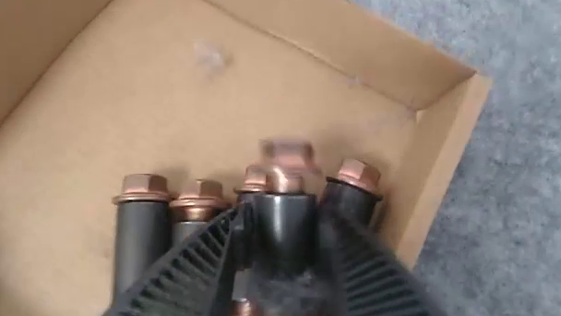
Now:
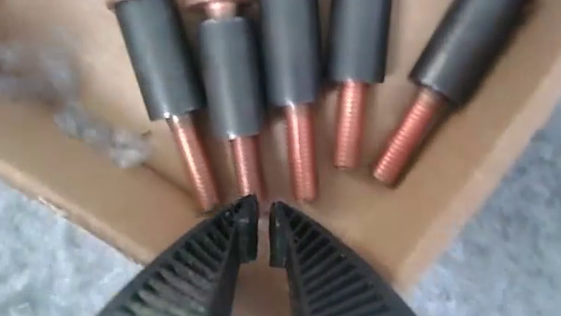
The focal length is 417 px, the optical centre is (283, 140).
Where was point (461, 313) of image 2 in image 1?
out of view
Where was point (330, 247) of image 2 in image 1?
on the gripper
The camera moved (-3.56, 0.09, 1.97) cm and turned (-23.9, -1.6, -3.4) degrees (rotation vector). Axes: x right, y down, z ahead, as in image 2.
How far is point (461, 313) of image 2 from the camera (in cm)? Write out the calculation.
Same point in image 1: out of view, so can't triangulate
Estimated depth ~ 16.0 cm
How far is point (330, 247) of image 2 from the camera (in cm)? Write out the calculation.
Same point in image 1: it moves with the camera, so can't triangulate
Estimated depth ~ 10.7 cm
